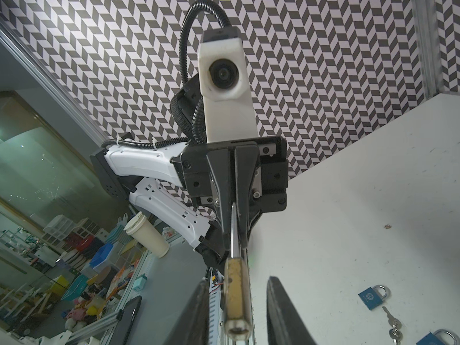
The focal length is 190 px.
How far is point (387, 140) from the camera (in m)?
0.57
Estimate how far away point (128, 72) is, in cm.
61.7
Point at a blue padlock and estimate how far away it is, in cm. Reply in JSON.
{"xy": [370, 296], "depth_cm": 31.5}
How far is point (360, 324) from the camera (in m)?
0.30
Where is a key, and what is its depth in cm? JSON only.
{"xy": [394, 322], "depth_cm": 28.0}
